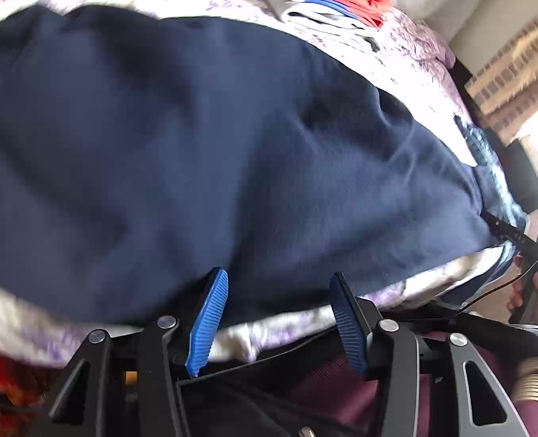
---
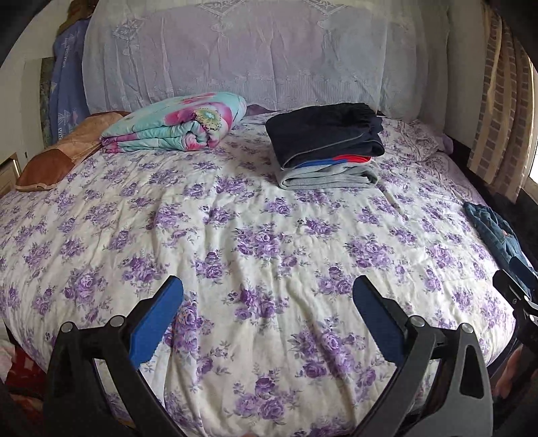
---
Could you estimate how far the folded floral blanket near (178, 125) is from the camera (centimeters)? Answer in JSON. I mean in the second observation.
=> {"estimate_cm": 48.8}
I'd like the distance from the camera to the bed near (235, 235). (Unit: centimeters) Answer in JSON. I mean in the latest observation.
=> {"estimate_cm": 28.2}
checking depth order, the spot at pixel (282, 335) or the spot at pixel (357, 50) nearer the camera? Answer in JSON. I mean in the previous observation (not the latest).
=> {"estimate": "spot at pixel (282, 335)"}
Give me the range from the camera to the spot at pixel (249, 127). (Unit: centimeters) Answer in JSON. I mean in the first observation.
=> {"estimate_cm": 13.6}
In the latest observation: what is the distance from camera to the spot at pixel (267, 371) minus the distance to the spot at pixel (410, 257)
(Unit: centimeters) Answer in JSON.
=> {"estimate_cm": -11.2}
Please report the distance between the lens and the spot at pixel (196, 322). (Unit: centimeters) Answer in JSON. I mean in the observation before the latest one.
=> {"estimate_cm": 7.6}
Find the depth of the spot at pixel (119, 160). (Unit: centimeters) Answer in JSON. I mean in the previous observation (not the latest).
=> {"estimate_cm": 9.2}
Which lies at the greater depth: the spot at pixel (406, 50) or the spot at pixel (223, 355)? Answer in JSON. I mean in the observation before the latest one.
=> {"estimate": "spot at pixel (406, 50)"}
